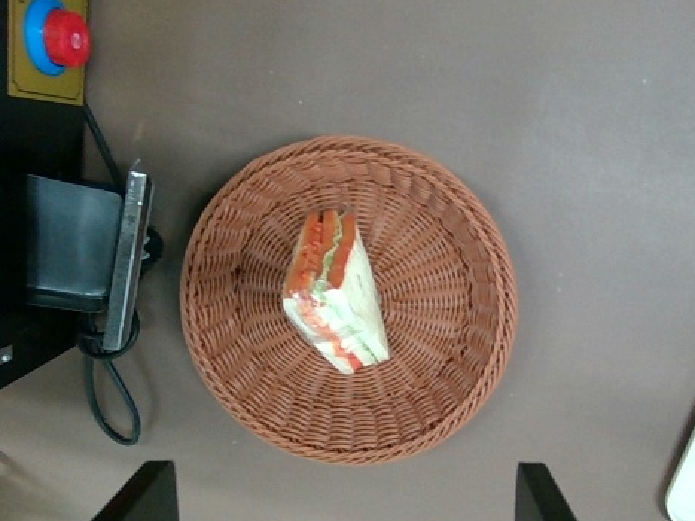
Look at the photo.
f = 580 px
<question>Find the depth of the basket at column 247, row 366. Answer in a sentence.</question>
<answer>The camera is 55.6 cm from the basket at column 247, row 366.</answer>
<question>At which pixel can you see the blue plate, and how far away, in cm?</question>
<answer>I can't tell, because I don't see any blue plate.</answer>
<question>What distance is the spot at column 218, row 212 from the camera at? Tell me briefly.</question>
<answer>Close to 49.6 cm.</answer>
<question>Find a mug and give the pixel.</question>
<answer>This image doesn't seem to have a mug in it.</answer>
